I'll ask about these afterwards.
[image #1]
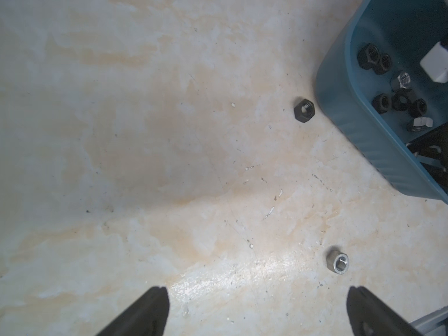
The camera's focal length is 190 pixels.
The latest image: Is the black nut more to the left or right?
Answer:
right
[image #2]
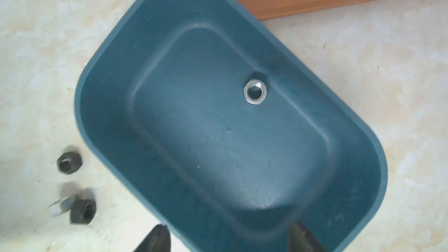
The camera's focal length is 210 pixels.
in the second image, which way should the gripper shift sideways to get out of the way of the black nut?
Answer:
right
